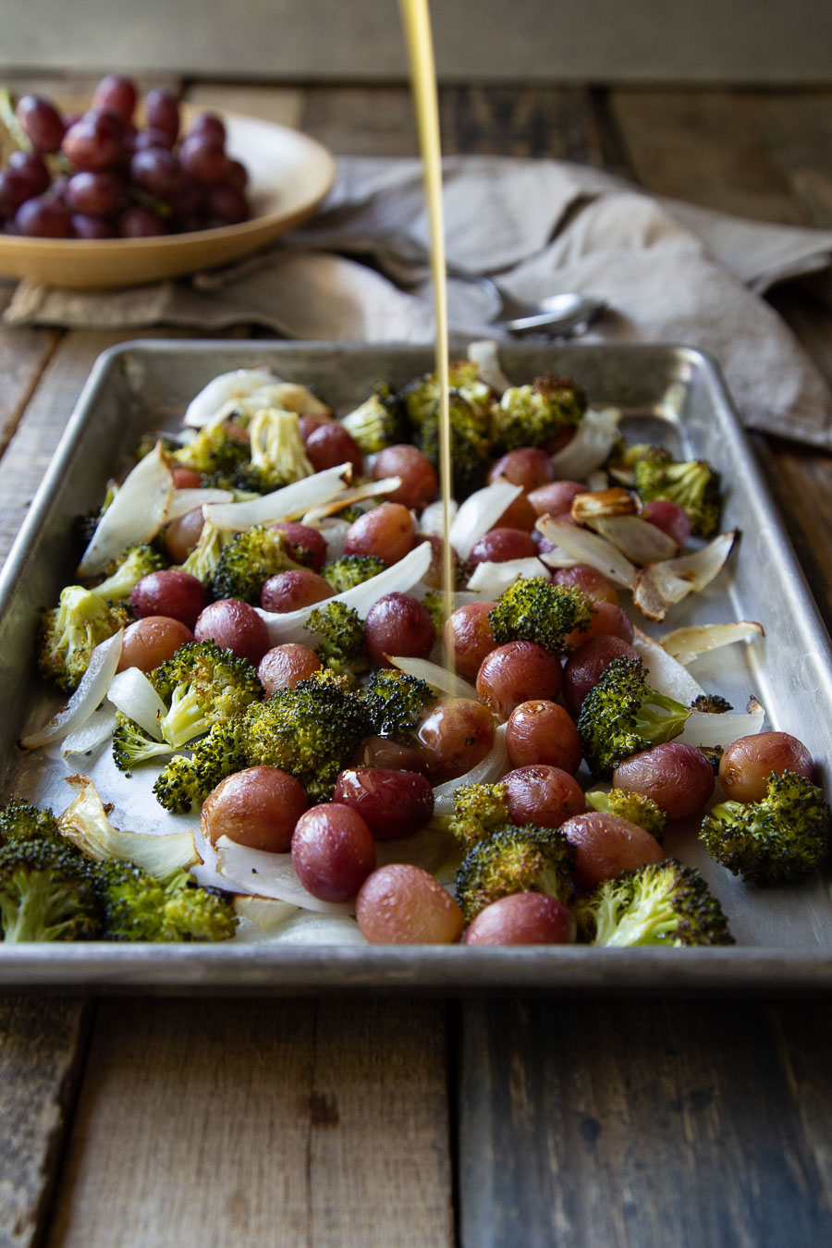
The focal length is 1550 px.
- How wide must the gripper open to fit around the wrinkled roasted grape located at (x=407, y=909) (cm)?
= 2.0
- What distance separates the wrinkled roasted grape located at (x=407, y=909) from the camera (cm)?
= 39.4
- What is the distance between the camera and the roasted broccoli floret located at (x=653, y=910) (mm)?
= 397
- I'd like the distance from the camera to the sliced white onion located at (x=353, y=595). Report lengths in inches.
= 20.1
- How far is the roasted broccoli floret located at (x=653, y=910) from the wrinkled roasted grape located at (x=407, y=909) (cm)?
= 6.3
